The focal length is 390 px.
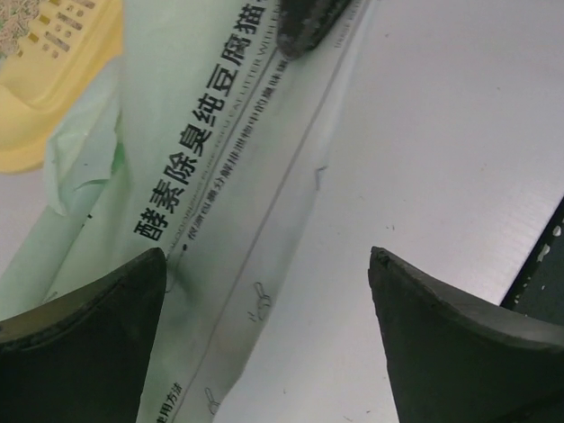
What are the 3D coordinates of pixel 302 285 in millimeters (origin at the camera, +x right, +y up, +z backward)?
(13, -49, -258)

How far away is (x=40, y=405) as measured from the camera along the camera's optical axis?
65 millimetres

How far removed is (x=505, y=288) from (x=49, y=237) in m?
0.242

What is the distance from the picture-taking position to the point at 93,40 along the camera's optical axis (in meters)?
0.205

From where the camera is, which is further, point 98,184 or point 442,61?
point 442,61

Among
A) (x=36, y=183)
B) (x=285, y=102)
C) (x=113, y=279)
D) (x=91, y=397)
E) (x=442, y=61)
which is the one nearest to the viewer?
(x=91, y=397)

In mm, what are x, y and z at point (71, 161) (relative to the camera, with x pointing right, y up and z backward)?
(-86, 20, -155)

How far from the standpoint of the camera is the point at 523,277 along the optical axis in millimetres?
230

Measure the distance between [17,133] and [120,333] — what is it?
167 millimetres

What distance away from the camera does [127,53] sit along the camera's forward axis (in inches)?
5.97

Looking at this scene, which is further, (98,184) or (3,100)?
(3,100)

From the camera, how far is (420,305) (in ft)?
0.313

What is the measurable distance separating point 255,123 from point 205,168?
0.026 m

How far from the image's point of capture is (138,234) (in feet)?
0.488

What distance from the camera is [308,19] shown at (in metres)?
0.124

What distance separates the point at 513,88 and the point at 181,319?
0.777ft

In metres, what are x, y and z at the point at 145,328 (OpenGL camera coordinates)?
(-0.042, -0.036, -0.118)

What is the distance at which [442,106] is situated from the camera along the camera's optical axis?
250mm

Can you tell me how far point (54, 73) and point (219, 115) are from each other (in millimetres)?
124

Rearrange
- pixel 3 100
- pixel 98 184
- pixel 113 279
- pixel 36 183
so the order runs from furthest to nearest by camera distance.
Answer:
pixel 36 183 > pixel 3 100 > pixel 98 184 > pixel 113 279

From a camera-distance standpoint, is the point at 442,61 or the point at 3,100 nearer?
the point at 3,100

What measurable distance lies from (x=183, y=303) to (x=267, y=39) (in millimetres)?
101

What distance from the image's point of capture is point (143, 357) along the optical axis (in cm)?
11.7
